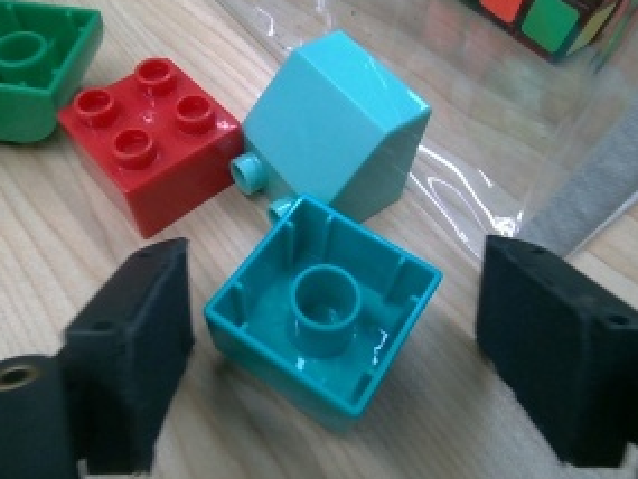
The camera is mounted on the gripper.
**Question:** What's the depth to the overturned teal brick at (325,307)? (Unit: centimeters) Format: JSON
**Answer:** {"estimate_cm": 10.6}

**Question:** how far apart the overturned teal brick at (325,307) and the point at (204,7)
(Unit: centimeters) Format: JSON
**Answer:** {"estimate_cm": 11.8}

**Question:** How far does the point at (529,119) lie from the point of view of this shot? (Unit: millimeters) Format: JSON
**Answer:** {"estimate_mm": 146}

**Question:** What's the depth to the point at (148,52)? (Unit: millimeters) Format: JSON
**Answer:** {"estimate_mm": 151}

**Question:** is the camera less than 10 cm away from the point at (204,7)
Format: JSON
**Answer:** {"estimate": false}

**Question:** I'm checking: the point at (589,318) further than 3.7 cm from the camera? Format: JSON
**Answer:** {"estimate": true}

